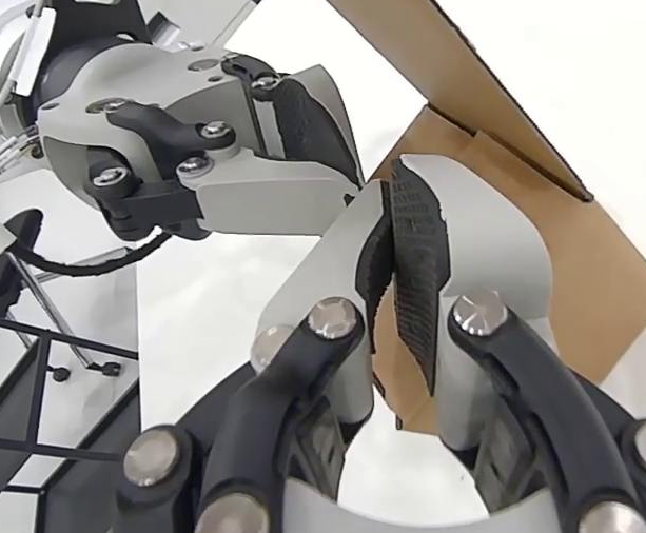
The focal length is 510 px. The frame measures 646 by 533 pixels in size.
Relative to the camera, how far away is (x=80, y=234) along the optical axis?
2659 millimetres

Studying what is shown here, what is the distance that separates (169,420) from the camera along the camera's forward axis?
0.386m

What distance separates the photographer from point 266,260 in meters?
0.376

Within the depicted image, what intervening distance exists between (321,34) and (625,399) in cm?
39.2

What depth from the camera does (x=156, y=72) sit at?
0.198m

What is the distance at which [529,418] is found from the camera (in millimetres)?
68

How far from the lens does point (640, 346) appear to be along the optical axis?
0.558 ft

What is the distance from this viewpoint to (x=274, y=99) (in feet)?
0.546

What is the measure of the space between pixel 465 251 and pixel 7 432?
1581 mm

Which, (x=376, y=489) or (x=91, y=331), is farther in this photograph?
(x=91, y=331)

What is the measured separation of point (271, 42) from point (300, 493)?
0.511m

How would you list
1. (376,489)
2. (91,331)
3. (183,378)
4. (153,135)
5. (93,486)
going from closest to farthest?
(153,135)
(376,489)
(183,378)
(93,486)
(91,331)

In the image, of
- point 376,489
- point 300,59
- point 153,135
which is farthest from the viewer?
point 300,59

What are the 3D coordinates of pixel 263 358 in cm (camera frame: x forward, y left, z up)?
(8.8, 1.0, -1.5)

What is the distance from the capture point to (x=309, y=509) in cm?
6.8

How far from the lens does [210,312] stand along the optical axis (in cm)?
40.0

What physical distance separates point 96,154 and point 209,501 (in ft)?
0.440

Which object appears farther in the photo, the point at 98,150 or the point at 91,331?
the point at 91,331

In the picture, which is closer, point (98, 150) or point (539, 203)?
point (539, 203)

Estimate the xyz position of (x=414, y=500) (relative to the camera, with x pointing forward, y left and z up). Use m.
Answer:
(0.223, -0.037, -0.100)

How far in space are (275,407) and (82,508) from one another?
6.304 feet

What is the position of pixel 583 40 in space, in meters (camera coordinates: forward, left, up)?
(0.230, -0.130, 0.115)
